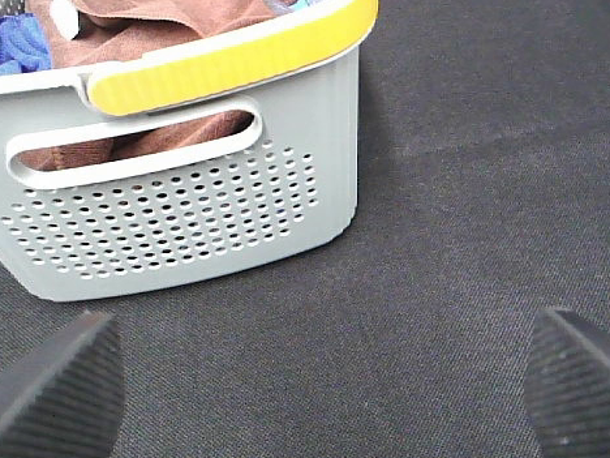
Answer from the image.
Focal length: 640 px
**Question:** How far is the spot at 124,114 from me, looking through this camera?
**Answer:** In this image, the depth of the spot at 124,114 is roughly 28.5 cm.

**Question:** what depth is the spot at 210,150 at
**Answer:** The distance between the camera and the spot at 210,150 comes out to 32.7 cm.

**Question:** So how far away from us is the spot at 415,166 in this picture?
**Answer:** In camera coordinates, the spot at 415,166 has a depth of 48.0 cm.

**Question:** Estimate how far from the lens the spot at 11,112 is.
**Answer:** Seen from the camera, the spot at 11,112 lies at a depth of 28.7 cm.

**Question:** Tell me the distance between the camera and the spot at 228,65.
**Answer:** The spot at 228,65 lies at roughly 28.1 cm from the camera.

